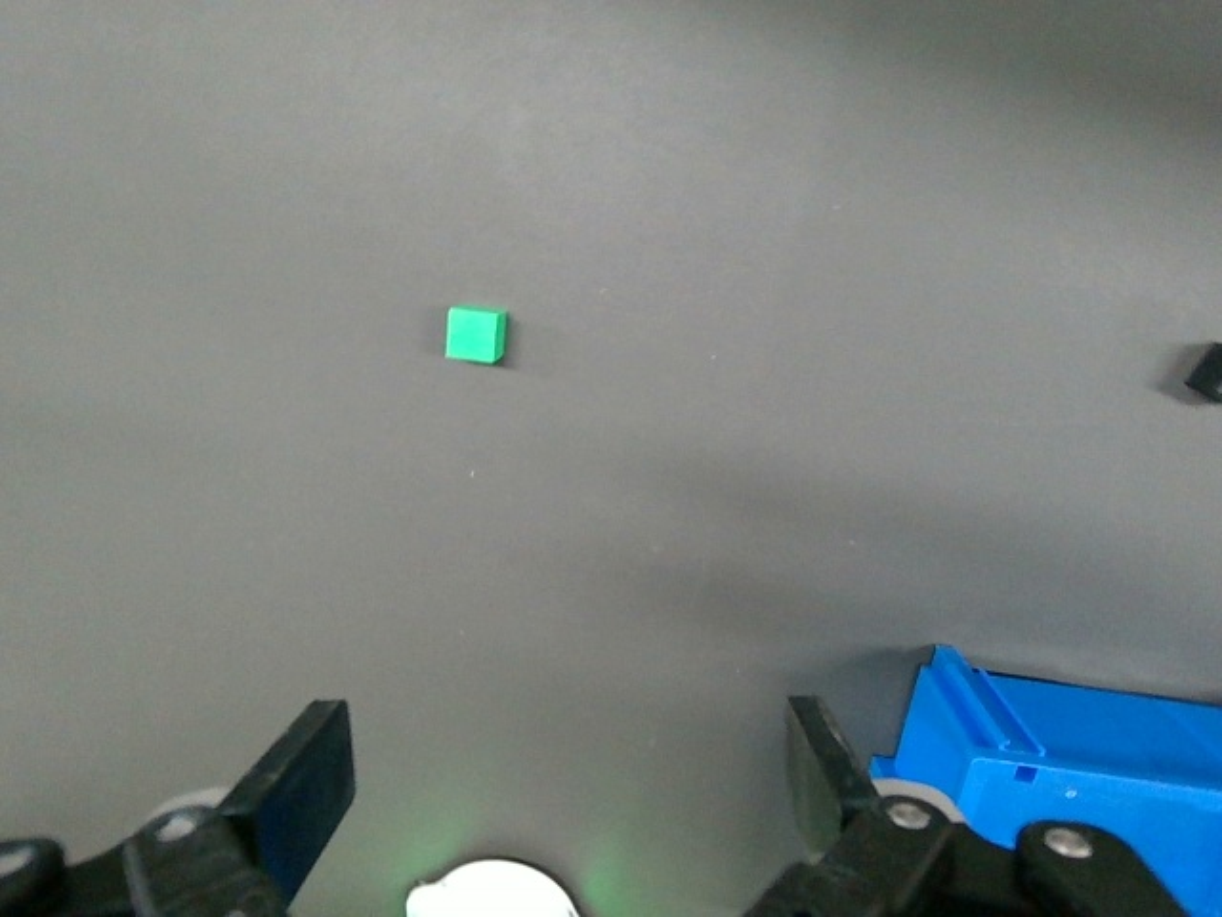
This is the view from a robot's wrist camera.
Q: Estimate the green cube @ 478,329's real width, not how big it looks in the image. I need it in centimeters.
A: about 4.3cm
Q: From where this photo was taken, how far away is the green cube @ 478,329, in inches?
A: about 21.0in
